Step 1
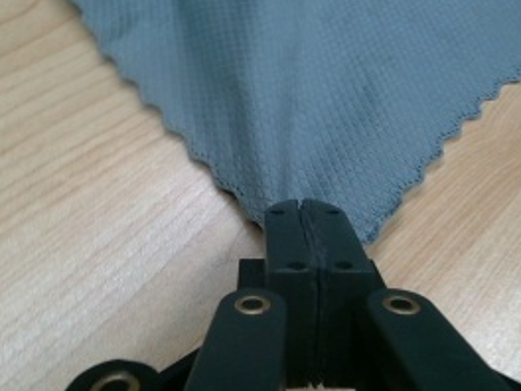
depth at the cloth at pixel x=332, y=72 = 0.15 meters
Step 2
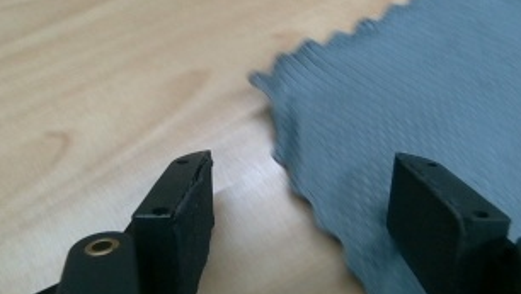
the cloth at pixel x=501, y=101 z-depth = 0.13 meters
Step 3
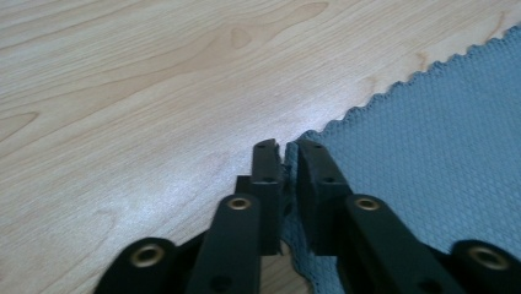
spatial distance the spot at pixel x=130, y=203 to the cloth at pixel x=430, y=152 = 0.13 meters
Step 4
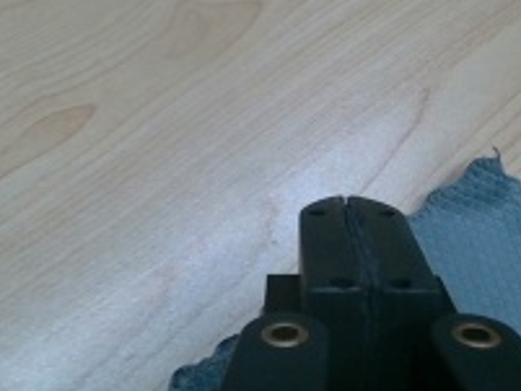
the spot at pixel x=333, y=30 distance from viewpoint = 0.19 meters
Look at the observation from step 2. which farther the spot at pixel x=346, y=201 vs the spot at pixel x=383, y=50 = the spot at pixel x=383, y=50
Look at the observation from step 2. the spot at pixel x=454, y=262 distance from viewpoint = 0.07 meters
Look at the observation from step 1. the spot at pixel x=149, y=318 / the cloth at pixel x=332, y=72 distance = 0.10 meters
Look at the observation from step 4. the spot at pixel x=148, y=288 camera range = 0.14 meters
